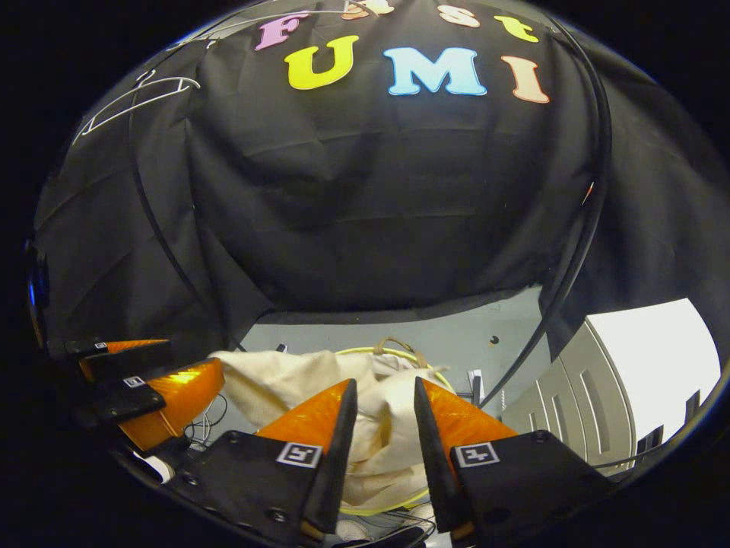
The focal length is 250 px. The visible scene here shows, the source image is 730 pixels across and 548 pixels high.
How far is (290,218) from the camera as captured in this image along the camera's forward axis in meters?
0.87

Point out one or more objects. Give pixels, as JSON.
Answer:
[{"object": "white cabinet", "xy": [629, 364]}, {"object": "hanger", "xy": [133, 98]}, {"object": "clothes", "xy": [385, 434]}]

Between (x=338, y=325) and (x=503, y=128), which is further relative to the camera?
(x=338, y=325)

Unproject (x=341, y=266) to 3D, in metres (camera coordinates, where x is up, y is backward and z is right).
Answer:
(0.038, -1.002, -0.096)

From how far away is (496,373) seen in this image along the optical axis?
0.78 m

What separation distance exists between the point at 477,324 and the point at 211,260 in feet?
4.16

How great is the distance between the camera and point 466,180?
0.74 m

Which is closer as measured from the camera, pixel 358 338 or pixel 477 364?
pixel 477 364

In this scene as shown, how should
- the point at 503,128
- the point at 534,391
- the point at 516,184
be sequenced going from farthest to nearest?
the point at 516,184, the point at 503,128, the point at 534,391

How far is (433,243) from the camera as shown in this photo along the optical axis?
3.020 feet

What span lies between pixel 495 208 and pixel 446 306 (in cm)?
56.7

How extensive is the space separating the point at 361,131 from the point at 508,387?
1.17 m

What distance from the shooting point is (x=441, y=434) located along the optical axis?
0.269 feet

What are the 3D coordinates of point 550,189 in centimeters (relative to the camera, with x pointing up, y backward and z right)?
(40.0, -70.9, 73.6)

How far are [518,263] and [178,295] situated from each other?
152.1 cm

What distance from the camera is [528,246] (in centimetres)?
91.1

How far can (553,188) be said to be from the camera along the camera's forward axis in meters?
0.70

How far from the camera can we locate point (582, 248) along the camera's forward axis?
210mm
